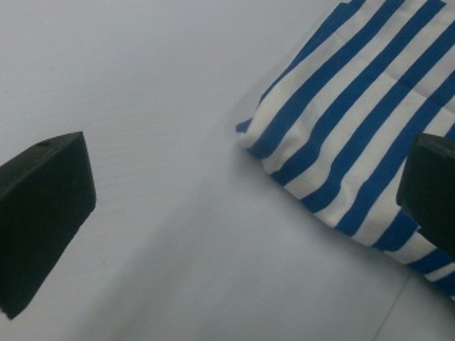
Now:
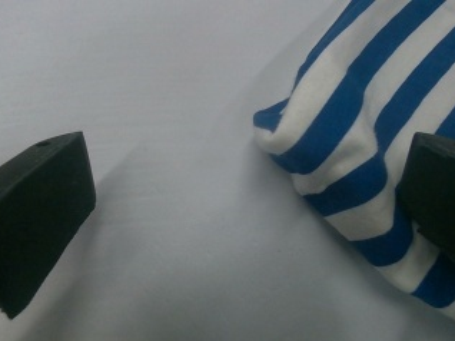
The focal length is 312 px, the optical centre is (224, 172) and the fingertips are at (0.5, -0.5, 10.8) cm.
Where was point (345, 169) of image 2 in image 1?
[290, 152]
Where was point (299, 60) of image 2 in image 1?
[262, 91]
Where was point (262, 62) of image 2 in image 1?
[240, 92]
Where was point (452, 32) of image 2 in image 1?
[363, 72]
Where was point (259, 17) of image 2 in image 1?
[238, 62]
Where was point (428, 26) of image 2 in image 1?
[347, 68]
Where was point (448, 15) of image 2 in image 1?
[360, 61]
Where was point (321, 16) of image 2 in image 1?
[280, 61]
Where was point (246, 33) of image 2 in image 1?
[229, 73]
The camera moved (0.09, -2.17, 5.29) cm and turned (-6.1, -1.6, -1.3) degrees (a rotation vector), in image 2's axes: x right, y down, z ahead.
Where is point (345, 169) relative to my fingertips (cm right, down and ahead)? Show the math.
Same point in image 1: (290, 152)
Lens distortion: small
Corrected for the turn = (290, 152) rotated by (6.1, 1.6, 1.3) degrees = (301, 120)
Parallax in y = 120 − 169 = -49 px
Pixels from centre = 120 − 172 = -52 px
Depth = (focal length × move down − pixels from centre × move ahead) / parallax = (312 × (-2.17) − (-52) × 5.29) / (-49) = (-677.04 − (-275.08)) / (-49) = -401.96 / (-49) = 8.2 cm
Right of the camera = (x − centre x) × depth / focal length = (345 − 224) × 8.2 / 312 = 3.2 cm
Down from the camera = (y − centre y) × depth / focal length = (169 − 172) × 8.2 / 312 = -0.1 cm
Offset = (right, down, depth) − fingertips = (3.2, -0.1, 8.2) − (0.5, -0.5, 10.8) = (2.7, 0.4, -2.6) cm
If I closed now, would that point be between the fingertips? maybe
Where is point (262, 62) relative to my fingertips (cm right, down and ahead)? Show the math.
Same point in image 1: (240, 92)
Lens distortion: small
Corrected for the turn = (240, 92) rotated by (6.1, 1.6, 1.3) degrees = (252, 56)
Parallax in x = 252 − 262 = -10 px
Pixels from centre = 252 − 224 = 28 px
Depth = (focal length × move right − pixels from centre × move ahead) / parallax = (312 × 0.09 − 28 × 5.29) / (-10) = (28.08 − 148.12) / (-10) = -120.04 / (-10) = 12.0 cm
Right of the camera = (x − centre x) × depth / focal length = (262 − 224) × 12.0 / 312 = 1.5 cm
Down from the camera = (y − centre y) × depth / focal length = (62 − 172) × 12.0 / 312 = -4.2 cm
Offset = (right, down, depth) − fingertips = (1.5, -4.2, 12.0) − (0.5, -0.5, 10.8) = (1.0, -3.7, 1.2) cm
If I closed now, would that point be between the fingertips? no
